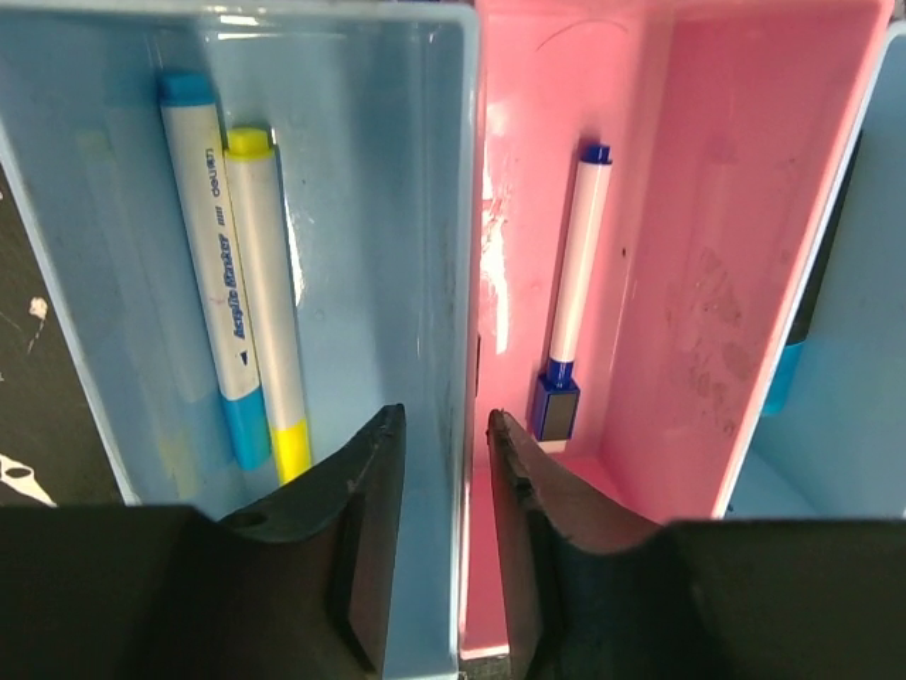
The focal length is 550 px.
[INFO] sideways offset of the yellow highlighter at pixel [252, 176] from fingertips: Left by 5.4 centimeters
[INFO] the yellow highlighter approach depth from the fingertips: 5.1 centimeters
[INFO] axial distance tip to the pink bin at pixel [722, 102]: 5.7 centimeters
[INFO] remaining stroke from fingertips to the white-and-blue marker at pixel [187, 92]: 5.6 centimeters
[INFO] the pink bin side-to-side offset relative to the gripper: Right by 7.0 centimeters
